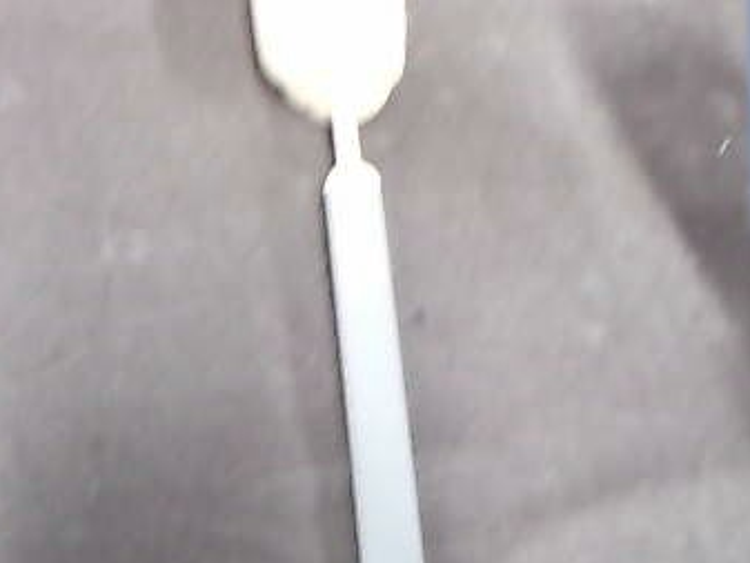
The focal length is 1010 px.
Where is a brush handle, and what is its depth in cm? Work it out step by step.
Pixel: (372, 363)
Endpoints: (346, 402), (404, 397)
Apparent span = sqrt((404 - 346)^2 + (402 - 397)^2) = 58 px
Real span ≈ 1.8 cm
Distance = focal length * real span / apparent span = 1010 * 1.8 / 58 = 31.3 cm
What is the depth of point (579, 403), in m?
0.350
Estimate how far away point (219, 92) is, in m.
0.371
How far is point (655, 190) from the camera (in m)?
0.406
